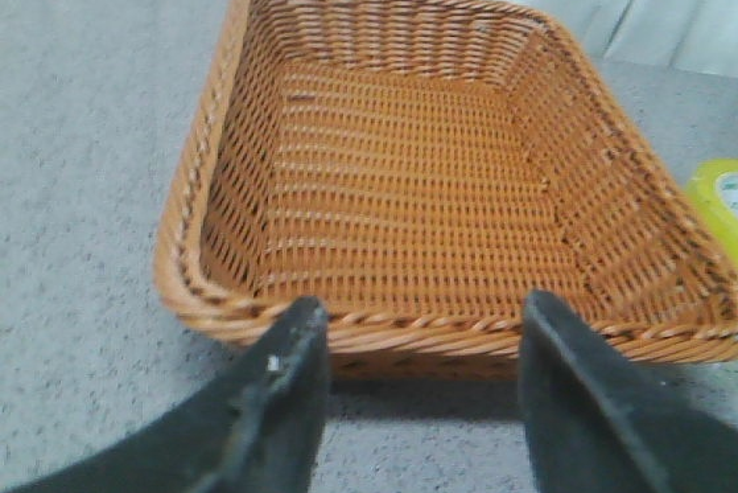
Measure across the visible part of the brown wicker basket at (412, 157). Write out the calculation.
Real size ≈ 24.6 cm
Opposite edges: (183, 152), (707, 231)
Apparent size = √((707 - 183)² + (231 - 152)²) = 530 px
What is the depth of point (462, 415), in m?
0.282
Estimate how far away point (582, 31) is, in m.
0.642
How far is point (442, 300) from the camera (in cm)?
32.0
